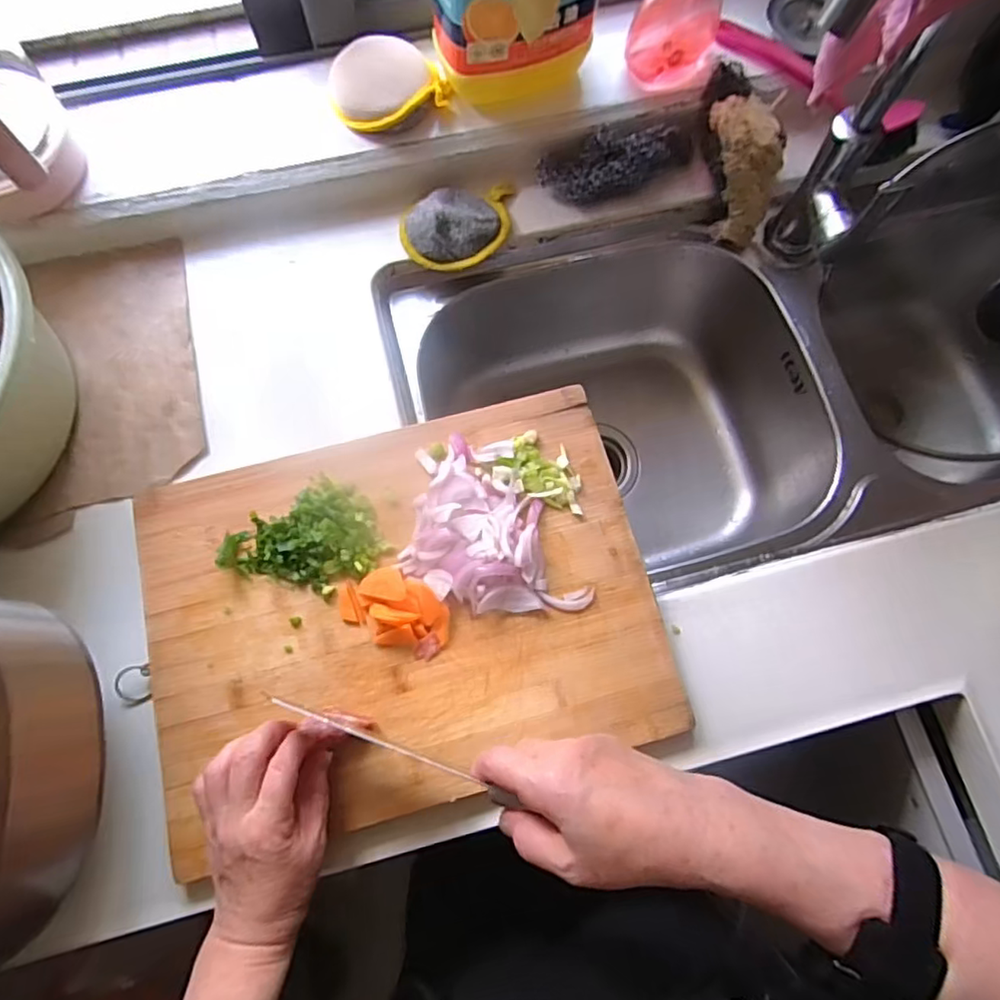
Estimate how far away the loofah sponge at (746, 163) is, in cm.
60.3
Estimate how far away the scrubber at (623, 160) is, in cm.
61.0
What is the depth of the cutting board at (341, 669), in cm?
47.7
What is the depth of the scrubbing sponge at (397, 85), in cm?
57.1
